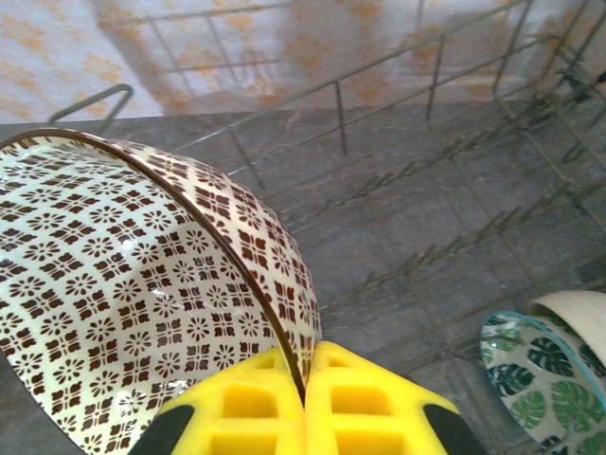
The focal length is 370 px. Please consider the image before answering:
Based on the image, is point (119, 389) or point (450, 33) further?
point (450, 33)

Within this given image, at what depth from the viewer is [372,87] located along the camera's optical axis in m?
0.497

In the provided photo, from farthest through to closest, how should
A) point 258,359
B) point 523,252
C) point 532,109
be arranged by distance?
point 532,109 > point 523,252 > point 258,359

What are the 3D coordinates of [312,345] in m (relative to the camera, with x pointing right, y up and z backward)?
(0.001, -0.028, -0.084)

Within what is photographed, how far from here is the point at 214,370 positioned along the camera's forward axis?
0.146 m

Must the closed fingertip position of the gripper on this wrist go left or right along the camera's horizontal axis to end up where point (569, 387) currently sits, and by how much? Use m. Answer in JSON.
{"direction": "right", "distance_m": 0.227}

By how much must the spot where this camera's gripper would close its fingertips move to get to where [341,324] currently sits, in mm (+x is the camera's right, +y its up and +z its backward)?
(38, -77, -320)

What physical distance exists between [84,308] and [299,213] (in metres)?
0.348

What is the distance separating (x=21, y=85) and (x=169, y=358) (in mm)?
609

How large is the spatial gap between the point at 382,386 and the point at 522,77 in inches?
19.88

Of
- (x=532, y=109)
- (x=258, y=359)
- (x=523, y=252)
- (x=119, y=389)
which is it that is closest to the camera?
(x=258, y=359)

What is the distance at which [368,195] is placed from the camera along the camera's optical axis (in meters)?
0.470

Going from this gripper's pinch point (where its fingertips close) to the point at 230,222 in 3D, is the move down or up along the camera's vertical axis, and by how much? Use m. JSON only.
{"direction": "up", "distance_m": 0.036}

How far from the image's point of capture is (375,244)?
0.444 meters

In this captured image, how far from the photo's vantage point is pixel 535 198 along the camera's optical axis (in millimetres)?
432

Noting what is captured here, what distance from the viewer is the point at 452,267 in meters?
0.418

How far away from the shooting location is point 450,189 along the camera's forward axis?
45.5 centimetres

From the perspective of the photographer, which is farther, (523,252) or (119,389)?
(523,252)

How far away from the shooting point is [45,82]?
1.774 feet

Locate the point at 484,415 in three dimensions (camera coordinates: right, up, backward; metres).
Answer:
(0.170, -0.183, -0.352)

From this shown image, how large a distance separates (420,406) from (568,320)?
10.31 inches

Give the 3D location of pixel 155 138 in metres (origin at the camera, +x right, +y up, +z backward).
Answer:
(-0.233, 0.132, -0.569)

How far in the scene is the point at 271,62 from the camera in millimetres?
472

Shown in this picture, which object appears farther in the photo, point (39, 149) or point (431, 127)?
point (431, 127)

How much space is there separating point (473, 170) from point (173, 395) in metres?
0.431

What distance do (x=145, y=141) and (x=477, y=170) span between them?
0.480m

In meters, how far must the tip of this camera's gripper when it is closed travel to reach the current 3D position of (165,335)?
0.083
